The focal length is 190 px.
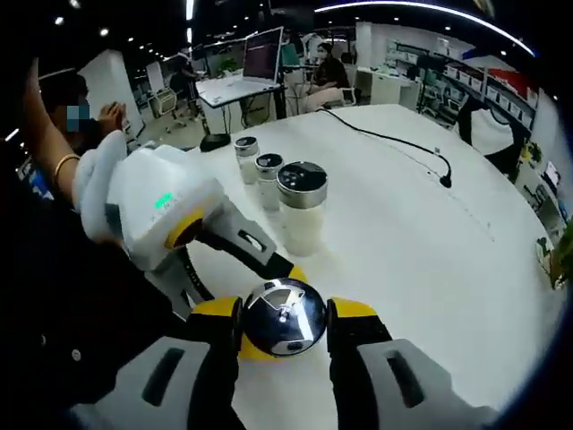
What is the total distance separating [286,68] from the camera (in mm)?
1445

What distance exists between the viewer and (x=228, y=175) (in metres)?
0.417

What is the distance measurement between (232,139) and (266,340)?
57.4 cm

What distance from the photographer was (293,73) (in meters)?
1.672

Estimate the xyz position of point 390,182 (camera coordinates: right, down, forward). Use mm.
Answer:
(236, -71, 364)

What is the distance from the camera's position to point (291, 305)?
99 millimetres

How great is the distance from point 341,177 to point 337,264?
201mm

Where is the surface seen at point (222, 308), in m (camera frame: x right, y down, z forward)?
(-0.032, 0.050, 0.087)

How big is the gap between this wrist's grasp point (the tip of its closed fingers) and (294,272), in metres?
0.032

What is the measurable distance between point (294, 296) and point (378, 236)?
0.746 feet

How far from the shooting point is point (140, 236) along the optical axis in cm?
6.3

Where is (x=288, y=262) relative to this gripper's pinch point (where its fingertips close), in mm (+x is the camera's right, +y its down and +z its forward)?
(-7, -14, 32)

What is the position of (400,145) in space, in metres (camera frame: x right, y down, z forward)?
(0.363, -0.214, 0.475)

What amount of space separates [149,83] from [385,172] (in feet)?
19.078

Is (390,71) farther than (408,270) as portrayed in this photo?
Yes

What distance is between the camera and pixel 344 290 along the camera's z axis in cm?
22.7

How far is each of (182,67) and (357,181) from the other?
3712 mm

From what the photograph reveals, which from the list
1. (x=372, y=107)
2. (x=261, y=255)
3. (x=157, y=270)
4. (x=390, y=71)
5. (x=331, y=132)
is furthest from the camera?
(x=390, y=71)

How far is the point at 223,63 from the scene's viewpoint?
2157 mm

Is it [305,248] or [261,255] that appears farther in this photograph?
[305,248]

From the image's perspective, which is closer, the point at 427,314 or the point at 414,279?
the point at 427,314

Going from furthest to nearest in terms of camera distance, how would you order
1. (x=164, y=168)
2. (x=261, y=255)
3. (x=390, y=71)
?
(x=390, y=71) → (x=261, y=255) → (x=164, y=168)

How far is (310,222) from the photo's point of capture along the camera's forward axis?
0.212 m

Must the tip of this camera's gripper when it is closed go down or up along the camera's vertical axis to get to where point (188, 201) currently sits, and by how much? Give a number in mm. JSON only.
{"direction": "up", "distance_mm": 61}

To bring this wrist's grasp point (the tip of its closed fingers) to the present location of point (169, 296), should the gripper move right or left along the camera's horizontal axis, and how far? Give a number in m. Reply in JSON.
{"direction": "left", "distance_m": 0.094}

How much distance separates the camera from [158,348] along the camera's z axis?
0.044 meters

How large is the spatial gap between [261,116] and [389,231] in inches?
99.21
